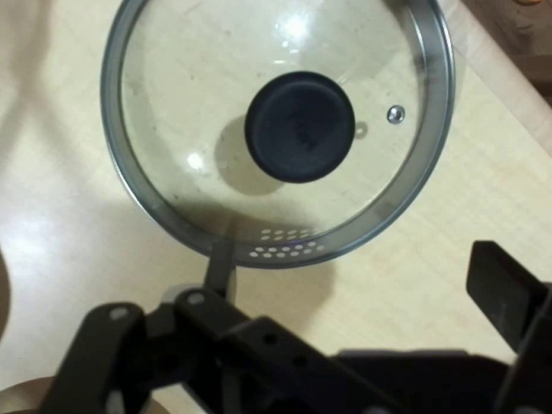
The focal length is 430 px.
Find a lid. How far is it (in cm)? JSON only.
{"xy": [299, 127], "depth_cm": 20.5}
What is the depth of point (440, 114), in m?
0.286
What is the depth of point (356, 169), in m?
0.314
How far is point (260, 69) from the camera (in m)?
0.281
